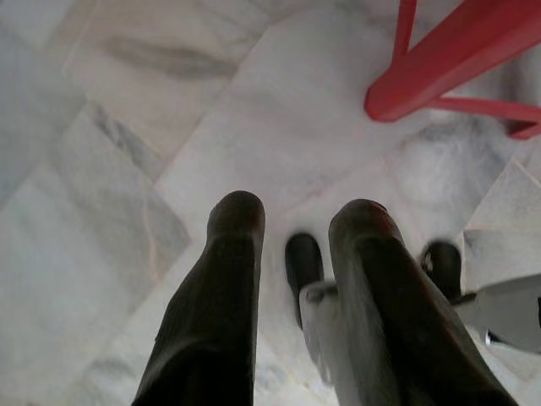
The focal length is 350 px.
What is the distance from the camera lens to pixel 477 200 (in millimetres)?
661

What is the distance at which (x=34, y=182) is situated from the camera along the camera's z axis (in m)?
0.64

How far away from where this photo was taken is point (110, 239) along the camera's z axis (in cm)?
65.0

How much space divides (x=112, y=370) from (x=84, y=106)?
511 mm

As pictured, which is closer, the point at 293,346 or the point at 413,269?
the point at 413,269

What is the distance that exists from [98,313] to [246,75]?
0.54 metres

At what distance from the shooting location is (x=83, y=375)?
66.6cm

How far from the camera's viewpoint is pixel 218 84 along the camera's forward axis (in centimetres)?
63.7

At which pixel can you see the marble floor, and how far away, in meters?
(101, 128), 0.640 meters

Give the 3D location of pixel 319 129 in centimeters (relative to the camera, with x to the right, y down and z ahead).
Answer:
(9.0, -13.7, 64.2)

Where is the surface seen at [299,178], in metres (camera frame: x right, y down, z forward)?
(0.052, -0.046, 0.648)

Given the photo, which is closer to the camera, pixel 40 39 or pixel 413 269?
pixel 413 269

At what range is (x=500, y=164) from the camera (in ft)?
2.16

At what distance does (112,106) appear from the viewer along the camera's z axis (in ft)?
2.09

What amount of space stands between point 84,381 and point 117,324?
135 millimetres

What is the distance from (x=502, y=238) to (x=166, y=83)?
71.7 cm

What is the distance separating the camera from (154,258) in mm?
653
